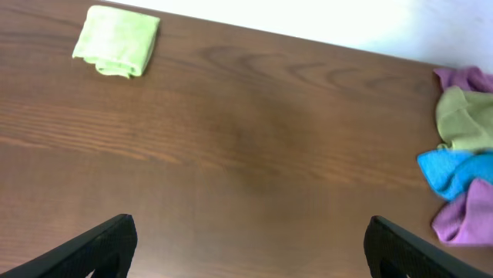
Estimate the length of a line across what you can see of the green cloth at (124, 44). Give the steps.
Actual size: about 13.2 cm
Edges: (80, 34), (151, 50)
Size in pixels = sqrt((151 - 80)^2 + (50 - 34)^2) = 73 px
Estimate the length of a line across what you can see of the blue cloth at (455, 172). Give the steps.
Actual size: about 10.6 cm
Edges: (455, 150), (455, 198)
Size in pixels = 198 - 150 = 48 px
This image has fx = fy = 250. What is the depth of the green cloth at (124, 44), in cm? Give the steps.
Distance from the camera = focal length * actual size / size in pixels = 250 * 13.2 / 73 = 45.2 cm
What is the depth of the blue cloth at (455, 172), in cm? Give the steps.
Distance from the camera = focal length * actual size / size in pixels = 250 * 10.6 / 48 = 55.2 cm
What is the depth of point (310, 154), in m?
0.500
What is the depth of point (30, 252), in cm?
36.1
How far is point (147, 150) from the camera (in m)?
0.446
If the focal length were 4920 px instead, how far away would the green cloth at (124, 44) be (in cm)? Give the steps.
Distance from the camera = focal length * actual size / size in pixels = 4920 * 13.2 / 73 = 889.6 cm
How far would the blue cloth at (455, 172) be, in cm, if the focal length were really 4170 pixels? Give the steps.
Distance from the camera = focal length * actual size / size in pixels = 4170 * 10.6 / 48 = 920.9 cm
